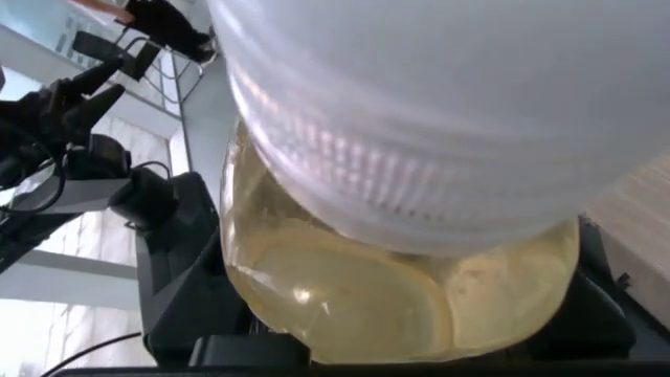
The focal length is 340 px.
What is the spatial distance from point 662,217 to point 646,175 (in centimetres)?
4.2

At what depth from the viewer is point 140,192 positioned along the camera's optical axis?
522mm

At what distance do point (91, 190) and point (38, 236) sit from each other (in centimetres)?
9.7

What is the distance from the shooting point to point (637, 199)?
1.057 ft

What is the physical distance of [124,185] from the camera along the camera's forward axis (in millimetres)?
503

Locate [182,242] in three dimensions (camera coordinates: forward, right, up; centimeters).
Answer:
(53.4, -23.8, -8.8)

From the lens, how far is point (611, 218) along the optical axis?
0.328 meters

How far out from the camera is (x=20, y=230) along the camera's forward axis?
45.6cm

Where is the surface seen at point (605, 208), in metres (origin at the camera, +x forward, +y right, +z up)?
(0.334, 0.270, -0.023)

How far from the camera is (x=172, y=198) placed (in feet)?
1.866

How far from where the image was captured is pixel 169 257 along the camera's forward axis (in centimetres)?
52.2

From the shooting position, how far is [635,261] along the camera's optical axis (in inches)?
12.05

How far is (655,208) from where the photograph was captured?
1.023ft

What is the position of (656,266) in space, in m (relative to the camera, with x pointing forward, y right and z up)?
(0.296, 0.284, -0.071)

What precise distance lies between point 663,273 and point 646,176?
0.304ft
